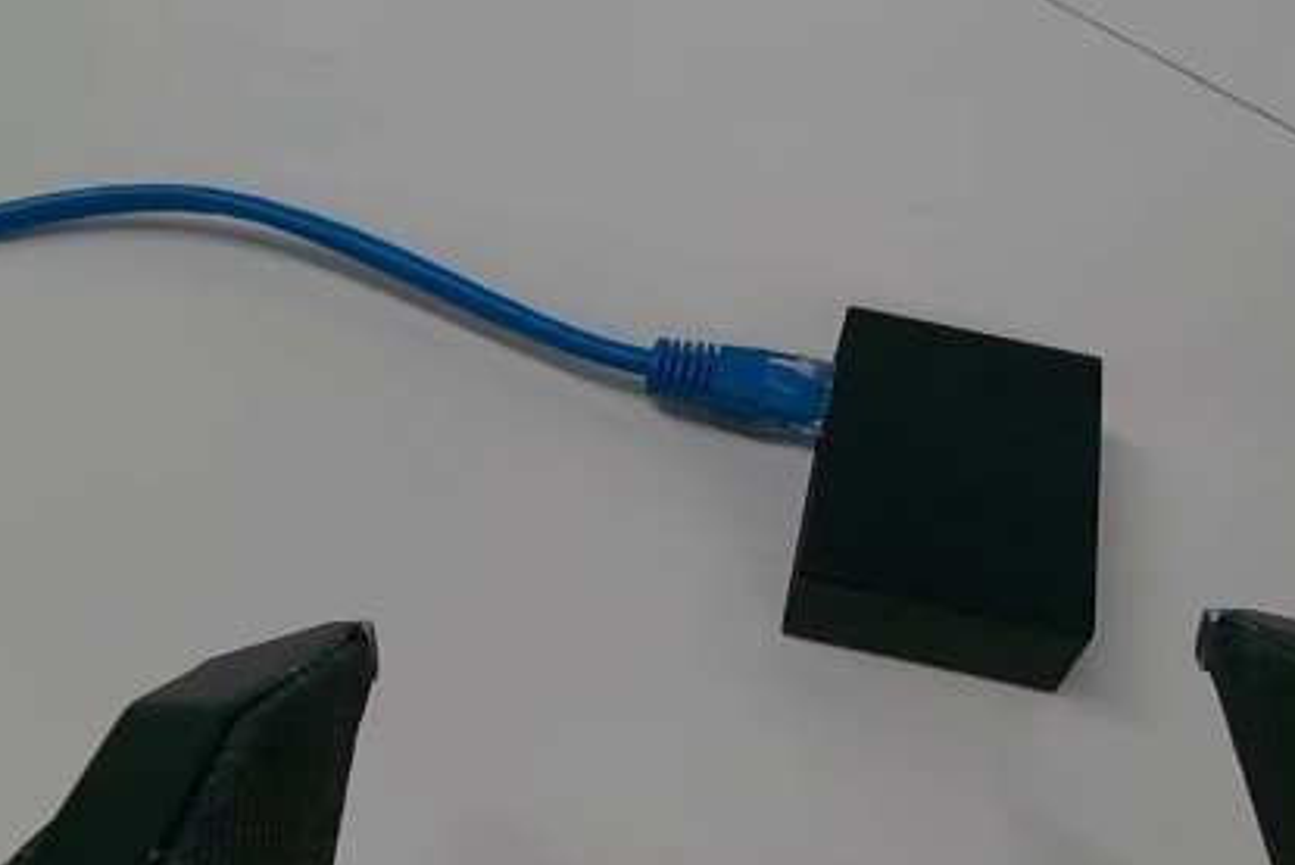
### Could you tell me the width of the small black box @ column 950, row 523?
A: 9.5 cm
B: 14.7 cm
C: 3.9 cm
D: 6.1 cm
C

